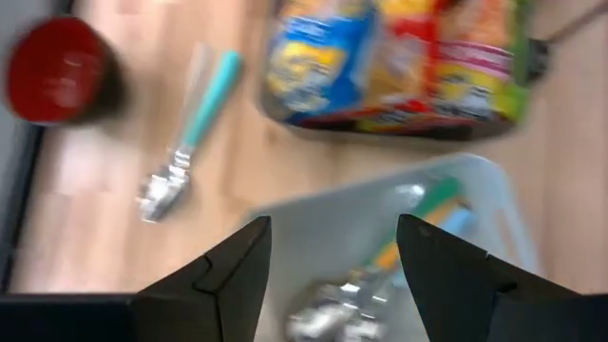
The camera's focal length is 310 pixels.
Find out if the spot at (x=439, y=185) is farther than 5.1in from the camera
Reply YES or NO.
YES
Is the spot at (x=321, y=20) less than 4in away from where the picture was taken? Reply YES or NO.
NO
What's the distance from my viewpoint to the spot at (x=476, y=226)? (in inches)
~10.7in
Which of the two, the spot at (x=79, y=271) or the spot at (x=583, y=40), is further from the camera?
The spot at (x=79, y=271)
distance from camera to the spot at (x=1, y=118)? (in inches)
~14.4in
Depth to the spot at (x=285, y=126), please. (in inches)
~12.6in
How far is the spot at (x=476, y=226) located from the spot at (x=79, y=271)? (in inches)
~16.2in
